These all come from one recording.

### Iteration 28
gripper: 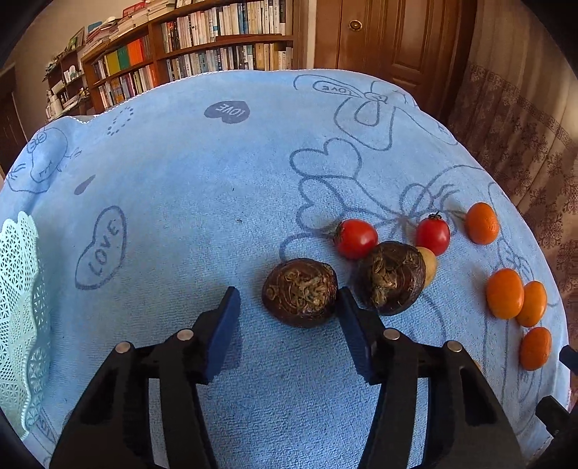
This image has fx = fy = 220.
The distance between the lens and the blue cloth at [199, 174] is 185 mm.

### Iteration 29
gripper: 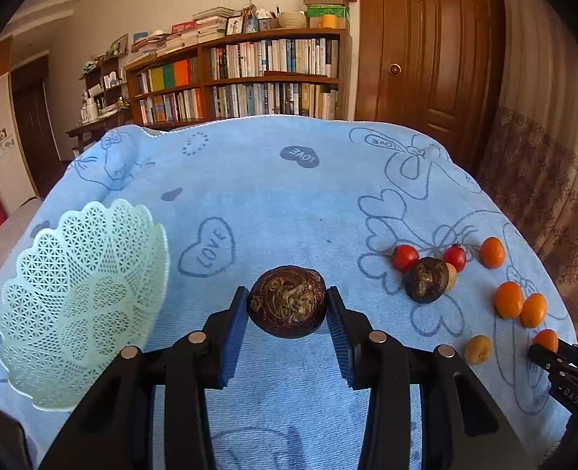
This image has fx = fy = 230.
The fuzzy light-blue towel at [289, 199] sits 287 mm from the camera.
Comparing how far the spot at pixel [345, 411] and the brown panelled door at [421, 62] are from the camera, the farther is the brown panelled door at [421, 62].
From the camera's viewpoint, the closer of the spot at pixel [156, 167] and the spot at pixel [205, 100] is the spot at pixel [156, 167].

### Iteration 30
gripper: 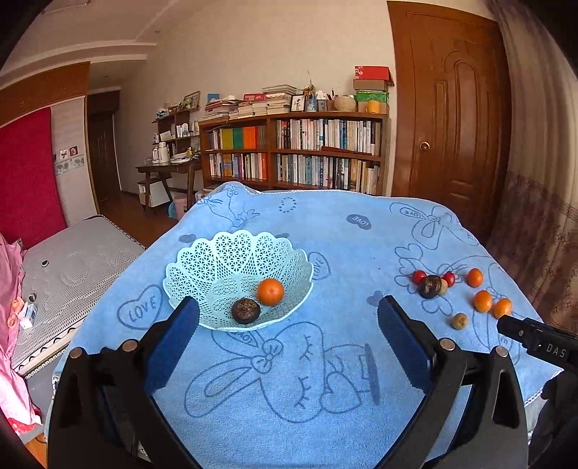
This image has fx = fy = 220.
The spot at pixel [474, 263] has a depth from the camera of 377 mm.
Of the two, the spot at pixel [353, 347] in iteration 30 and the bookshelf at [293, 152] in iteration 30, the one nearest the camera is the spot at pixel [353, 347] in iteration 30.

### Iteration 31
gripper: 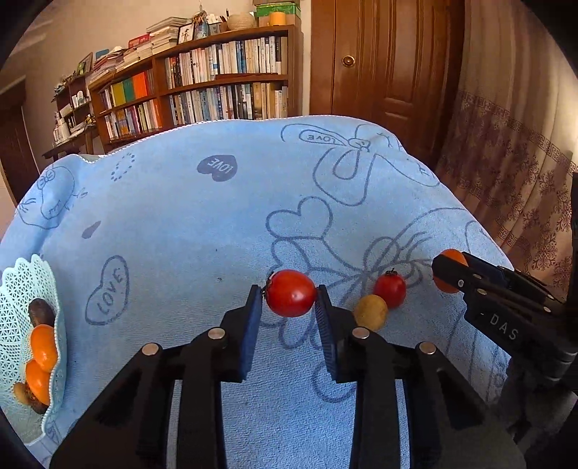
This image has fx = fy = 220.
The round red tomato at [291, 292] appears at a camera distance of 113 mm.
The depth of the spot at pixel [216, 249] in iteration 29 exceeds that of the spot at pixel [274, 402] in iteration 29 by 100 mm.

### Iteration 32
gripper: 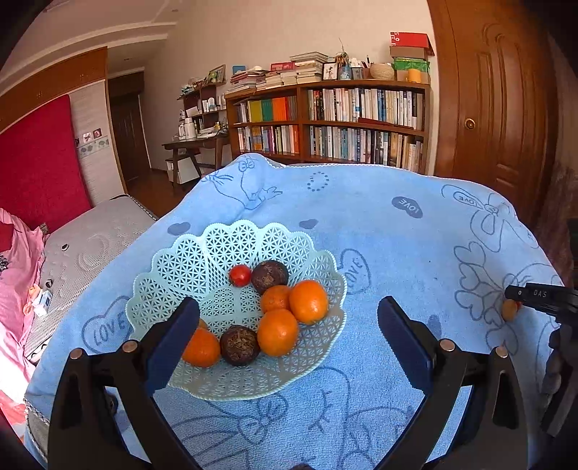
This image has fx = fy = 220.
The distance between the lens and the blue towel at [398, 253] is 293 mm.
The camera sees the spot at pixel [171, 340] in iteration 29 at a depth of 154 mm.
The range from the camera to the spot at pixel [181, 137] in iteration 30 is 2143 mm.
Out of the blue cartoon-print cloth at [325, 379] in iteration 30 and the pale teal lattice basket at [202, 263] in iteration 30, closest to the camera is the blue cartoon-print cloth.
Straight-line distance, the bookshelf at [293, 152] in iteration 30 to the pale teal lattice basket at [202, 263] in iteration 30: 1279 mm.
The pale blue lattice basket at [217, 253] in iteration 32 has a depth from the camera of 278 mm.
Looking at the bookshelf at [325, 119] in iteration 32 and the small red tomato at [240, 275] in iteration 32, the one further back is the bookshelf.
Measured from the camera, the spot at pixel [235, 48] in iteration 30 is 1528 mm away.
